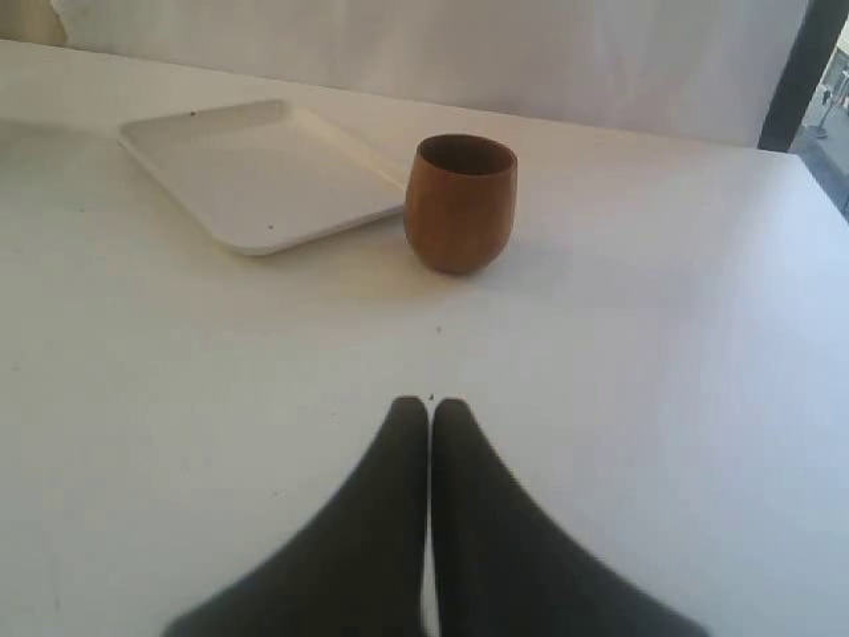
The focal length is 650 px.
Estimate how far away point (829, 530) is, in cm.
30.2
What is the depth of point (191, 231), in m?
0.460
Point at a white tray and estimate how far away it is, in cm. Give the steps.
Pixel: (267, 173)
Endpoints: (170, 191), (388, 159)
Apparent size = √((388 − 170)² + (191 − 159)²) = 220 px
Actual size ≈ 17.9 cm
Distance from the camera = focal length × actual size ÷ apparent size = 650 × 17.9 ÷ 220 = 52.9 cm
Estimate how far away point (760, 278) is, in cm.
47.9
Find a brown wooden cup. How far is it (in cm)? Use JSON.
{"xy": [460, 189], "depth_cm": 39.6}
